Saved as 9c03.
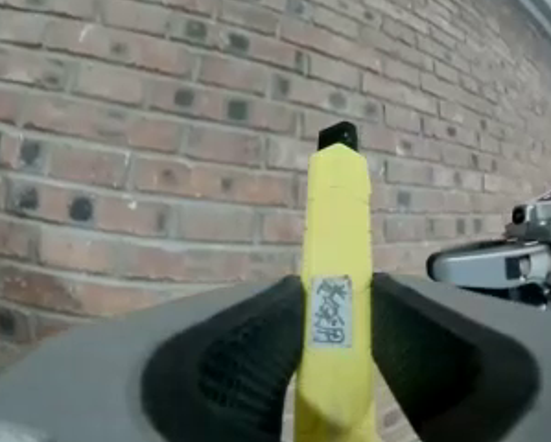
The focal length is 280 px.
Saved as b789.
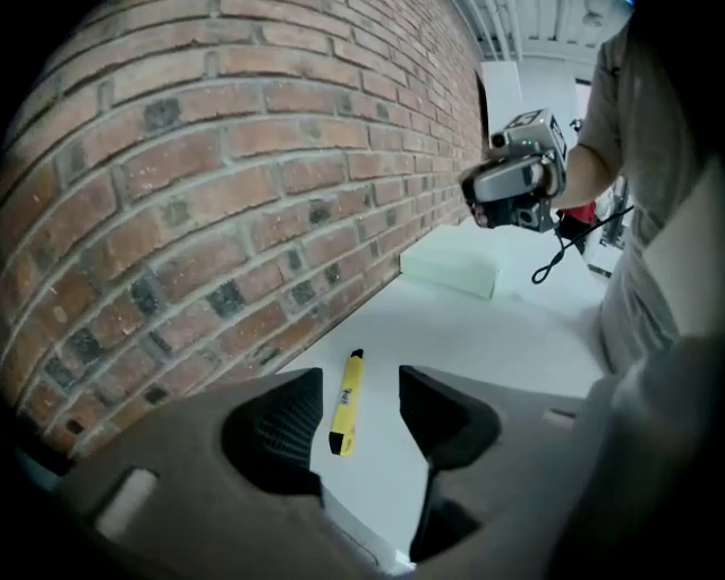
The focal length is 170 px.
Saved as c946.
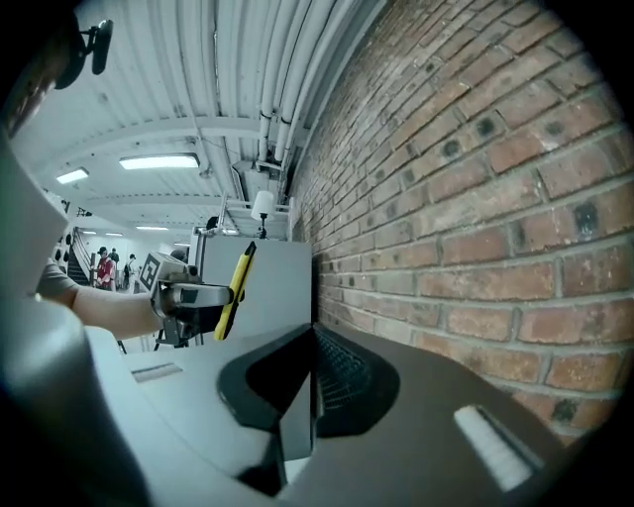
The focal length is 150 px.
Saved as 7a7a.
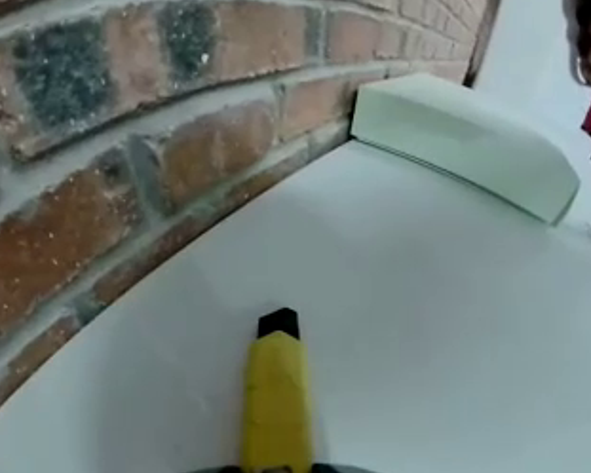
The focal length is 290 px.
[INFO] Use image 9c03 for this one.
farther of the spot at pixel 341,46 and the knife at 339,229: spot at pixel 341,46
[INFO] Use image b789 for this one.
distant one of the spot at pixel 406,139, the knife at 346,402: spot at pixel 406,139
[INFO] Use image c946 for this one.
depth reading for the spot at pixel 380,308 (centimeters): 36.7
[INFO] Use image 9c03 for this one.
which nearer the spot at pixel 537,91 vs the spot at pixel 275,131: spot at pixel 275,131
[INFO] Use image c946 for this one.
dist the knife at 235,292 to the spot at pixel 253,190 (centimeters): 231.9
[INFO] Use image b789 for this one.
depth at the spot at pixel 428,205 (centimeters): 51.8
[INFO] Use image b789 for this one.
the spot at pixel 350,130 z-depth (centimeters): 23.3
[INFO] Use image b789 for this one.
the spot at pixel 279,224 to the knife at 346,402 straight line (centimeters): 27.1
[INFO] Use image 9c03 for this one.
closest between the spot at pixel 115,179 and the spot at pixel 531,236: spot at pixel 531,236
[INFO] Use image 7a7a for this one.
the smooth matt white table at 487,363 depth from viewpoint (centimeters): 13.4
